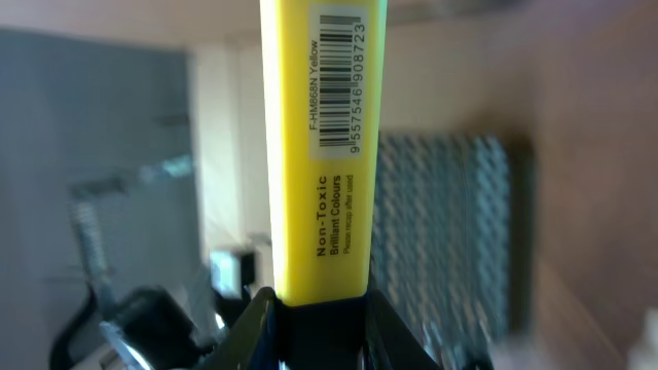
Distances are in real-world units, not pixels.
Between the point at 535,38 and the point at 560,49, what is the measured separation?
3.74 inches

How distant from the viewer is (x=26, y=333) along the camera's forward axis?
2325 millimetres

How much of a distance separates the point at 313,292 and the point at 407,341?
0.028 meters

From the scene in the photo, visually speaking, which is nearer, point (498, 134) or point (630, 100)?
point (630, 100)

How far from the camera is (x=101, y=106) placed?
2423 mm

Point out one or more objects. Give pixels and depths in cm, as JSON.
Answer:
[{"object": "barcode label", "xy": [337, 83], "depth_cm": 7.1}]

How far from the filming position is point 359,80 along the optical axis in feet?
0.235

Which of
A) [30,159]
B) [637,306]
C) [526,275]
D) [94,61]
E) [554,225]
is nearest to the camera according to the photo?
[637,306]

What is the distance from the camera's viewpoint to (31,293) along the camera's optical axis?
230.3 cm

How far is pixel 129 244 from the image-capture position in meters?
2.877

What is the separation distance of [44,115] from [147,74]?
2.586 feet

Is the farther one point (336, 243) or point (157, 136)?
point (157, 136)

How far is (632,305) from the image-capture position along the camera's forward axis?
272mm

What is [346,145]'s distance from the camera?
75mm

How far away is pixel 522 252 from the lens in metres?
0.510

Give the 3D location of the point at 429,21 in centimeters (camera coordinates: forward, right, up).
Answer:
(61.4, 19.1, 30.2)

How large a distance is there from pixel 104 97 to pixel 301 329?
2.930m

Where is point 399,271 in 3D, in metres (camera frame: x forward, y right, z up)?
(0.565, 0.125, -0.149)
